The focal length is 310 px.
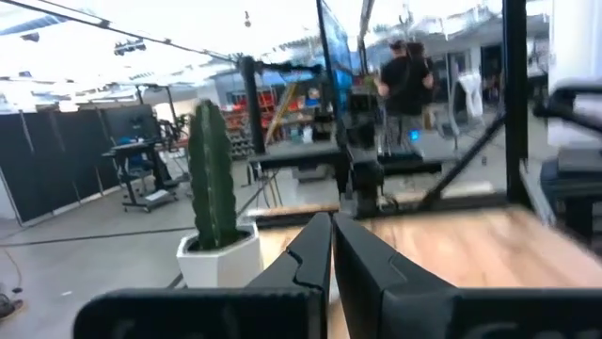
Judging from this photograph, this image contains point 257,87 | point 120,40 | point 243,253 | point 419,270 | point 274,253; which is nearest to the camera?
point 419,270

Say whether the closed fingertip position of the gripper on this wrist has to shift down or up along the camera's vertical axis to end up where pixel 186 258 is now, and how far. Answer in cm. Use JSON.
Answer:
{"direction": "down", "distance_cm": 11.4}

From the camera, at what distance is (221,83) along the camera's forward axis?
4921 millimetres

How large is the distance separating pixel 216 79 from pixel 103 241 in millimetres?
2895

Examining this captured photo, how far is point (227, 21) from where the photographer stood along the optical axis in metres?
4.575

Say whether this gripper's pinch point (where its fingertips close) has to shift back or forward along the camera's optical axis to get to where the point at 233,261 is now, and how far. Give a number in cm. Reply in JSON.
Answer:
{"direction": "forward", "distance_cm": 35.8}

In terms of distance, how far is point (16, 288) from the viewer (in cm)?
250.1

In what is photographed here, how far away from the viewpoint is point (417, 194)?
2.888 feet

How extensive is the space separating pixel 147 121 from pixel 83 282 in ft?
7.489

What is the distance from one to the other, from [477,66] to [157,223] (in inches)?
188.57

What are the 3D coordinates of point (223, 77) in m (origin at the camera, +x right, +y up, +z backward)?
(-1.295, 1.526, -4.898)

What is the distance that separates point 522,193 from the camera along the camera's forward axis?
752 mm

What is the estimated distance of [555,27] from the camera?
2.880 metres

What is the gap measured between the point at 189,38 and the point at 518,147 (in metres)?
4.980

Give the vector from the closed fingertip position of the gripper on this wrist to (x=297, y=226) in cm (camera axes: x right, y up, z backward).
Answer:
(-2.7, -13.4, -75.9)

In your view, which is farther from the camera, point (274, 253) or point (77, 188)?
point (77, 188)

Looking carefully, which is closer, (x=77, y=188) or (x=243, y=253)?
(x=243, y=253)

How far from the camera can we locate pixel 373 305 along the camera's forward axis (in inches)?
2.42

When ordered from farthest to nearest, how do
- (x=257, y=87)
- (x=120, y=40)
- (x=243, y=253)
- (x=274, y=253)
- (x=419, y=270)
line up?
(x=120, y=40)
(x=257, y=87)
(x=274, y=253)
(x=243, y=253)
(x=419, y=270)

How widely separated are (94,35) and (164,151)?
2.215 metres

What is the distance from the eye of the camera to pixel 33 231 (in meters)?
3.876

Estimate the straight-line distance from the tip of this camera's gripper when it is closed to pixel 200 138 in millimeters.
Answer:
390

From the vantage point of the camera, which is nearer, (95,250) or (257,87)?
(257,87)

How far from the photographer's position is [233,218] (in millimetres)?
500

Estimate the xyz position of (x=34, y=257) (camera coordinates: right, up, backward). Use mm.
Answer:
(-2753, -868, -3079)

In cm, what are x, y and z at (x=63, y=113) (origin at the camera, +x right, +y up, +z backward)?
(-330.7, 81.2, -414.6)

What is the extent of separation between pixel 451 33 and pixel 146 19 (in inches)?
167.38
